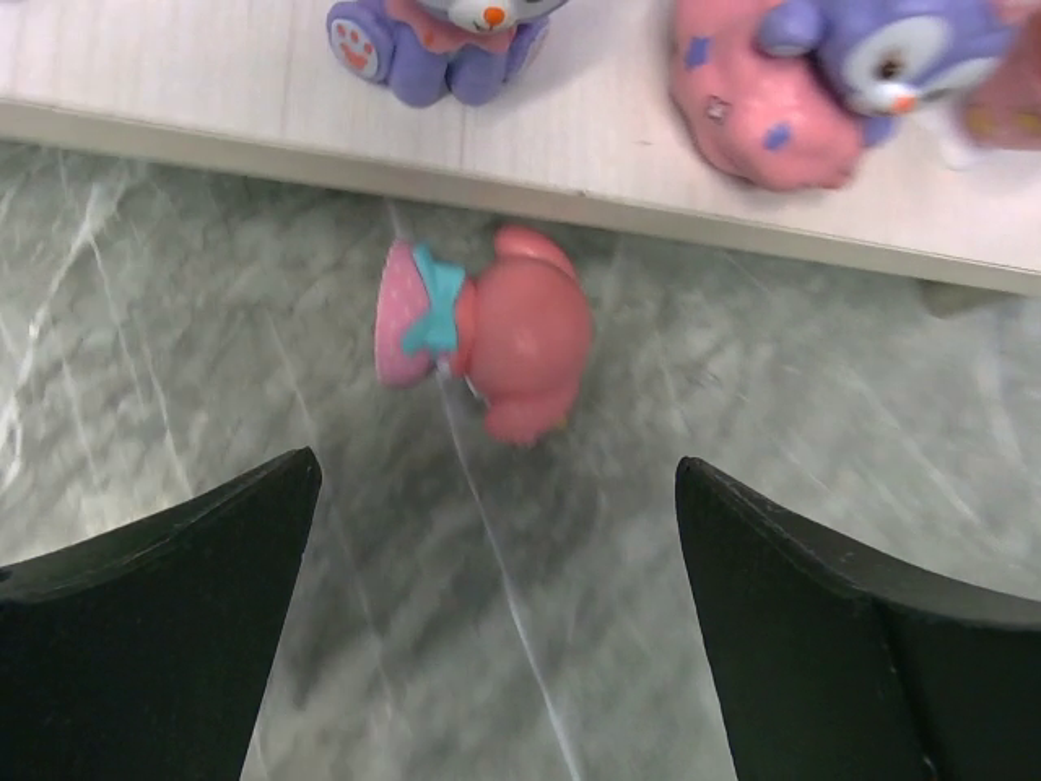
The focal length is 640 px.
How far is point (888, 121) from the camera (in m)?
0.13
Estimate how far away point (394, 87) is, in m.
0.13
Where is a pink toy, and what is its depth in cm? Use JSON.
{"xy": [511, 329], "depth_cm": 16.2}
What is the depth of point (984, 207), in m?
0.18
